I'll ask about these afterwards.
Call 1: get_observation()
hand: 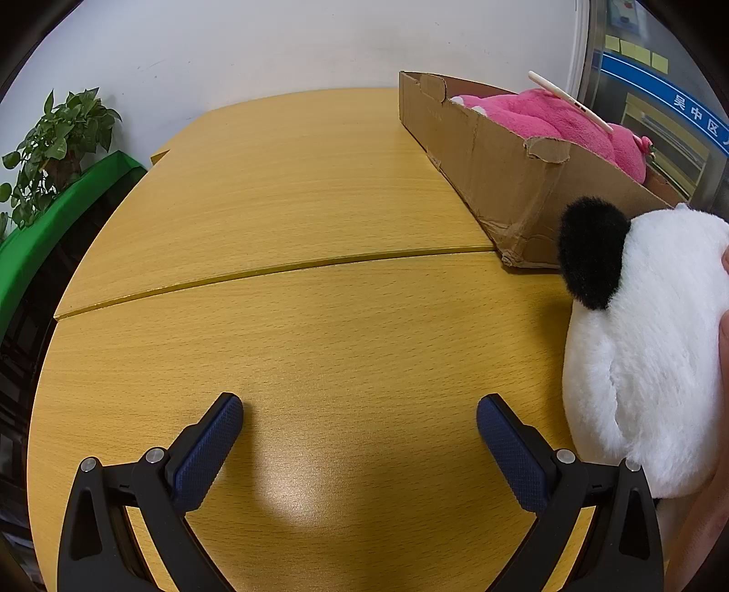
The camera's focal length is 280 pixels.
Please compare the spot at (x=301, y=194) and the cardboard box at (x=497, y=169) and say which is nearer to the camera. cardboard box at (x=497, y=169)
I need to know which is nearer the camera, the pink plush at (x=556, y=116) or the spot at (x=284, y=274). spot at (x=284, y=274)
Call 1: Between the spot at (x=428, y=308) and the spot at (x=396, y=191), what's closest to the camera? spot at (x=428, y=308)
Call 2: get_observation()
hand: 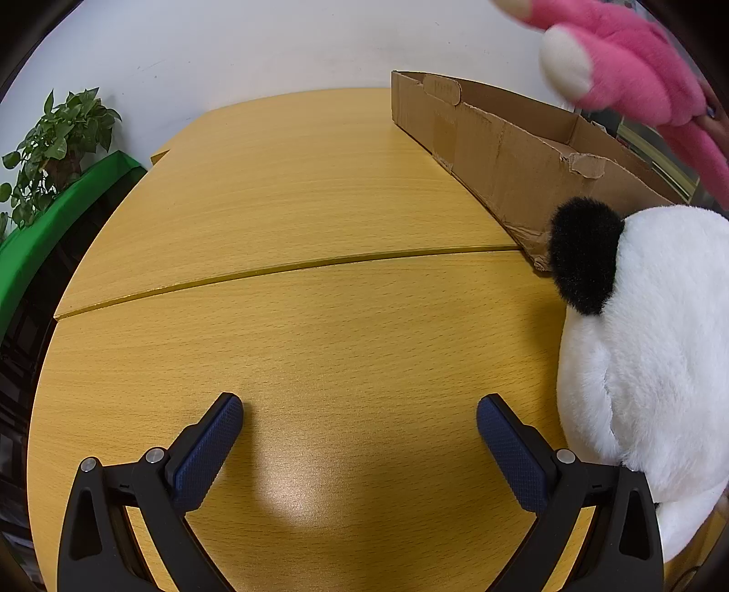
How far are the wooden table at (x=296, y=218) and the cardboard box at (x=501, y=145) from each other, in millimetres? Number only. 167
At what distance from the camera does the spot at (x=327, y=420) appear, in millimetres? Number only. 120
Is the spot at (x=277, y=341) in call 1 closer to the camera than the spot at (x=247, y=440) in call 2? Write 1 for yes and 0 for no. 0
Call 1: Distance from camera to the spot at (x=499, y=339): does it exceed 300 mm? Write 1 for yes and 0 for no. 0
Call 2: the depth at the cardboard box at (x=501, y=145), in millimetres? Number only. 161
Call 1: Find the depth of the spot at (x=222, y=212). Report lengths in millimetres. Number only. 218
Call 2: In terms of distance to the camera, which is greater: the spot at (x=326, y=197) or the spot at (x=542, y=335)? spot at (x=326, y=197)
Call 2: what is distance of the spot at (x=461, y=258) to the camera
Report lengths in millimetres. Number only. 181
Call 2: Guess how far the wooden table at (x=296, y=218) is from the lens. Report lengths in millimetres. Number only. 206
